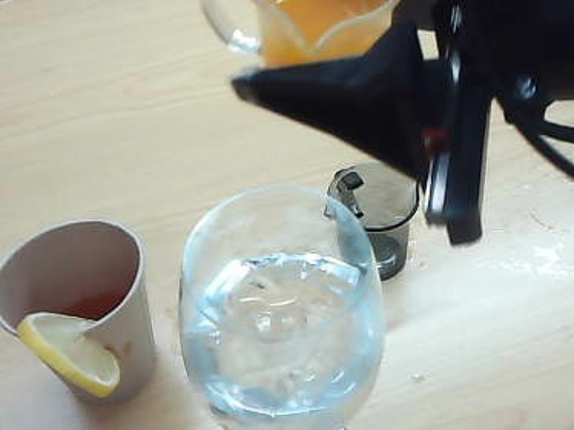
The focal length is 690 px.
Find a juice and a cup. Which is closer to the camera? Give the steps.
Juice: at (318, 3), depth ~ 25.3 cm
Cup: at (79, 269), depth ~ 40.1 cm
Depths: 25.3 < 40.1
Closer: juice
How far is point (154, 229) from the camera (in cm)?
49.8
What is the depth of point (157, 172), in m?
0.536
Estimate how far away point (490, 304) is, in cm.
45.8
